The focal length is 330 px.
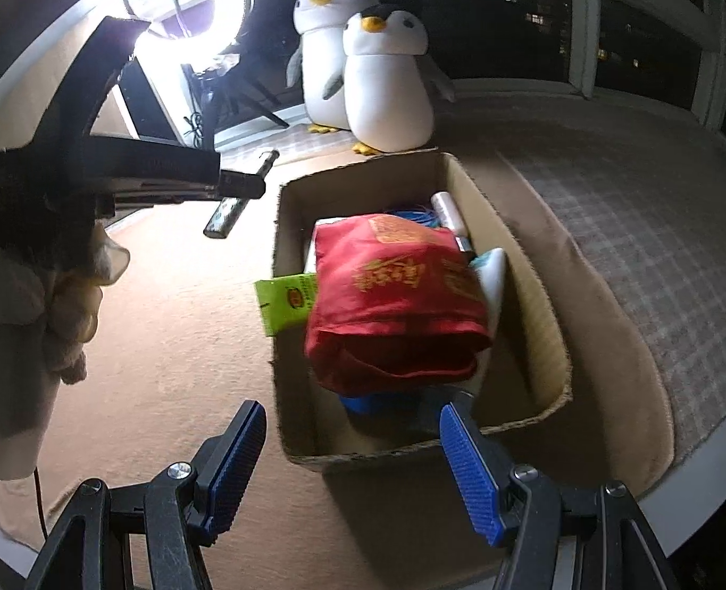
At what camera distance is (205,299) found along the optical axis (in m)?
0.322

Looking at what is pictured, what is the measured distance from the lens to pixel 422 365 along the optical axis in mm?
154

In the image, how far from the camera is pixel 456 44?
1.715 feet

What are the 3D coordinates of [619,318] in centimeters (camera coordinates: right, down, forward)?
(23.2, 1.6, 22.9)

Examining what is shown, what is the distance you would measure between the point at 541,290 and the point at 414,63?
305mm

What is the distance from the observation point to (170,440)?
23.2cm

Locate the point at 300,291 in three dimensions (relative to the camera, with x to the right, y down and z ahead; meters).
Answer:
(-0.041, -0.002, 0.216)

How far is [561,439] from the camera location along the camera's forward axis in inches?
7.28

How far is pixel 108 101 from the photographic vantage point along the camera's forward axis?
36.2 centimetres

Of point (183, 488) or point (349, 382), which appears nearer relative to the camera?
point (183, 488)

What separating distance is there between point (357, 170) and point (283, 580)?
0.352 m

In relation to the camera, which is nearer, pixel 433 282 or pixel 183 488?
pixel 183 488

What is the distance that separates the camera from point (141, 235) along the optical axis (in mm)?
436

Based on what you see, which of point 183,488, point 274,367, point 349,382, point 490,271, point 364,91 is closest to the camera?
point 183,488

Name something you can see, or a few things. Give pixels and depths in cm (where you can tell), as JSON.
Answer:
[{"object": "box", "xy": [292, 431], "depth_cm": 17.5}, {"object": "green packet", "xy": [289, 298], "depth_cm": 21.2}, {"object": "tripod", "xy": [185, 10]}, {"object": "red pouch", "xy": [397, 302], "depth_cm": 15.8}]

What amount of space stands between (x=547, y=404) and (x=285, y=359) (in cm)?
16.8

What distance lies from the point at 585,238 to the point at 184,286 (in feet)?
1.480

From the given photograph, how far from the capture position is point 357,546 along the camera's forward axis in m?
0.169
